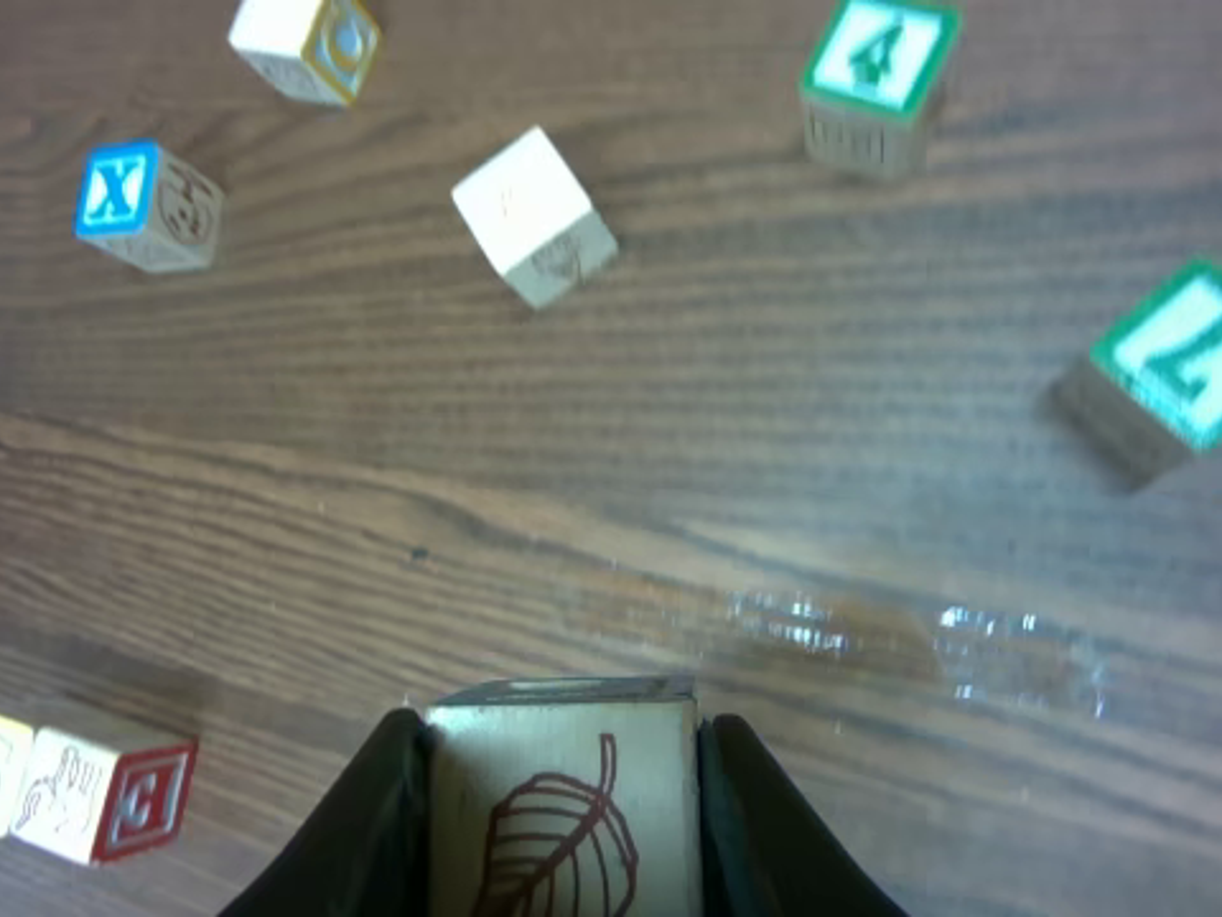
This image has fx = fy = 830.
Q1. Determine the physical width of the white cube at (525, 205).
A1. 3.0cm

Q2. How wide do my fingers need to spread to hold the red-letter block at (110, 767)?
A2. 4.2cm

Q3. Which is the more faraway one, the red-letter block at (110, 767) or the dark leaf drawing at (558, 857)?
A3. the red-letter block

